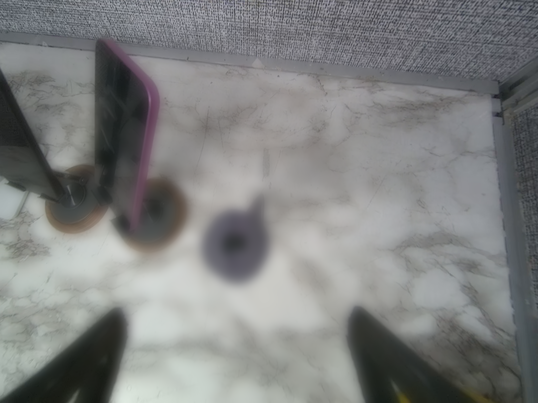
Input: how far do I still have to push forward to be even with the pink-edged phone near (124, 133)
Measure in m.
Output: 0.110 meters
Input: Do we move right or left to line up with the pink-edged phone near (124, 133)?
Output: left
